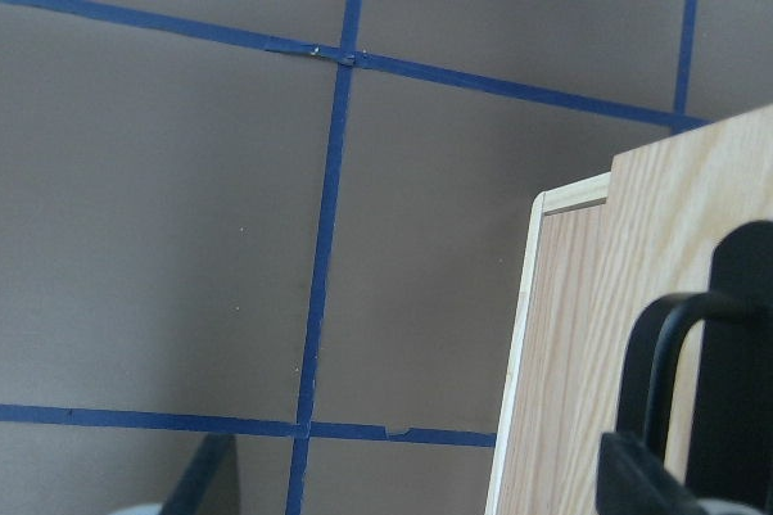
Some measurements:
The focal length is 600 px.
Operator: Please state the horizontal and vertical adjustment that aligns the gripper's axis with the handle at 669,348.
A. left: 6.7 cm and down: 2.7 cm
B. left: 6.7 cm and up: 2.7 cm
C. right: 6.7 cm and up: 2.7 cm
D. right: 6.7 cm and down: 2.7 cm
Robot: C
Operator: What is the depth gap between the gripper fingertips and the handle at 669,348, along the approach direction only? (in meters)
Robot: 0.006 m.
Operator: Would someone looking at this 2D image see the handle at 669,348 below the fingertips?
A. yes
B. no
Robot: B
